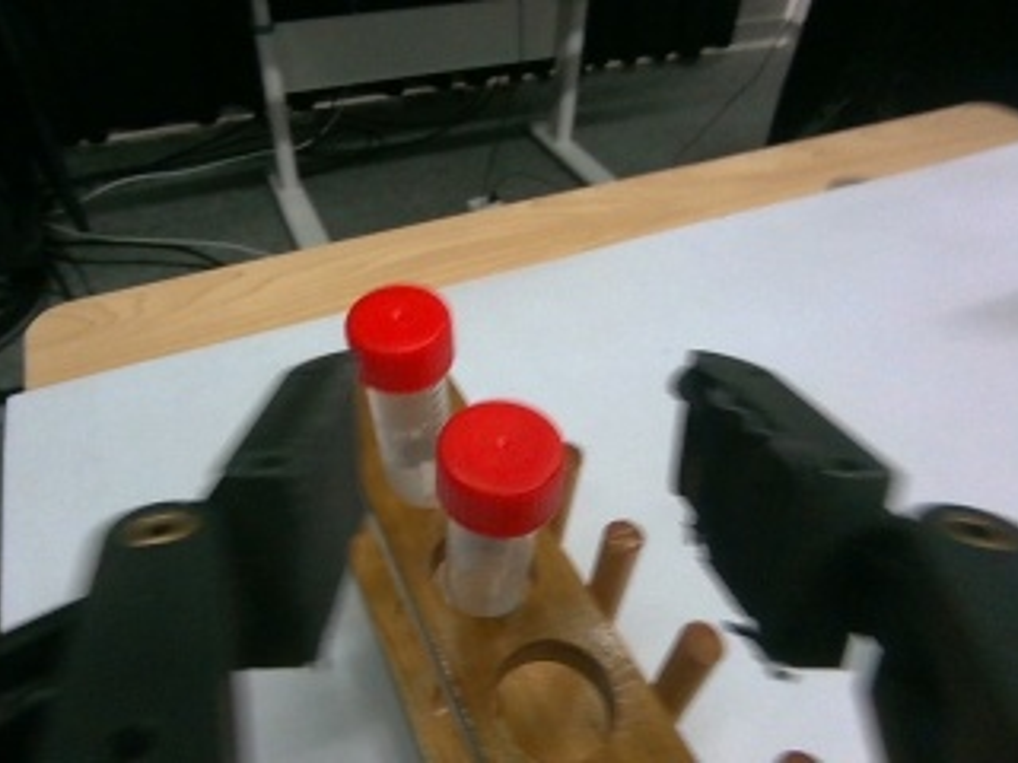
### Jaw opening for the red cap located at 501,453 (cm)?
1.9

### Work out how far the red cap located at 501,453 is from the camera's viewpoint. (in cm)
11.0

